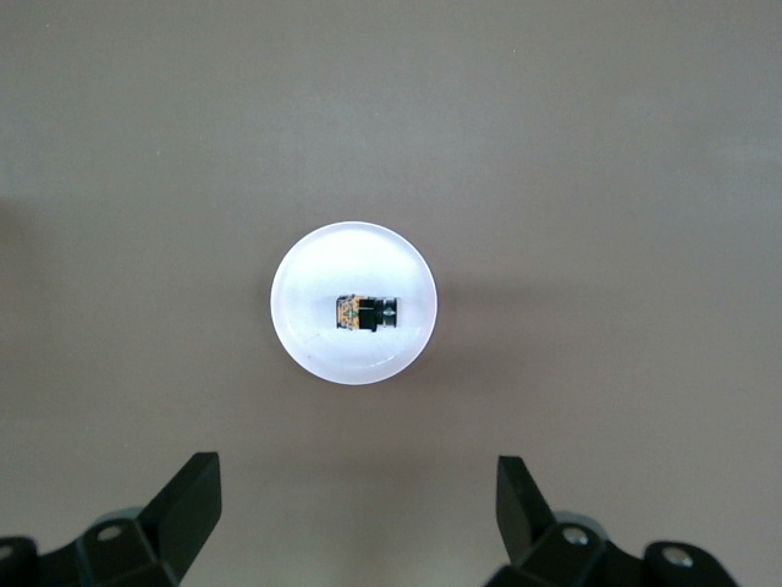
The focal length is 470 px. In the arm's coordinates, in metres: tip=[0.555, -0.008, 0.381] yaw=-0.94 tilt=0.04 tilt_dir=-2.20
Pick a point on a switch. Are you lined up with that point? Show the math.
Switch: at (364, 314)
Going straight down, the gripper lands at: (377, 299)
Gap right in the picture ≈ -0.014 m
Gap up in the picture ≈ -0.016 m
Picture right, in the arm's axes = (cos(yaw), sin(yaw)) = (cos(-0.94), sin(-0.94)) = (0.590, -0.808)
Picture up, in the arm's axes = (-sin(yaw), cos(yaw)) = (0.808, 0.590)
Move = gap right * picture right + gap up * picture up = -0.014 * (0.590, -0.808) + (-0.016) * (0.808, 0.590) = (-0.021, 0.002) m
Target = tip + move = (0.555, -0.008) + (-0.021, 0.002) = (0.534, -0.006) m
Length of the move = sqrt((-0.021)^2 + 0.002^2) = 0.021 m
Lined up (within 0.02 m)? 0.021 >= 0.02, so no
